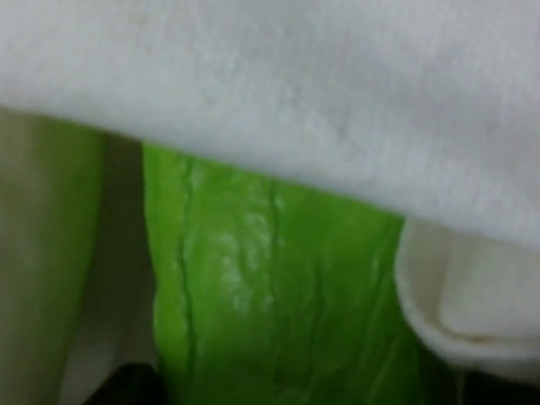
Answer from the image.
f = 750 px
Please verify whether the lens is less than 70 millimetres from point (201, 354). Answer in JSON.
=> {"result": false}
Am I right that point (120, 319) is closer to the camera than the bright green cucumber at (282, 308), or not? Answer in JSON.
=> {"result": false}
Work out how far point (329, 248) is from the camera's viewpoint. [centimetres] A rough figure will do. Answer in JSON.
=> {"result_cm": 10}
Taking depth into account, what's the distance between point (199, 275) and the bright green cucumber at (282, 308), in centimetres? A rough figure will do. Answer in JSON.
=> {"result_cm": 1}
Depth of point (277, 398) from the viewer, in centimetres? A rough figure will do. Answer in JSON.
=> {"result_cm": 10}
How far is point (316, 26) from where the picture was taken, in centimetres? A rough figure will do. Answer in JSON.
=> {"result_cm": 8}
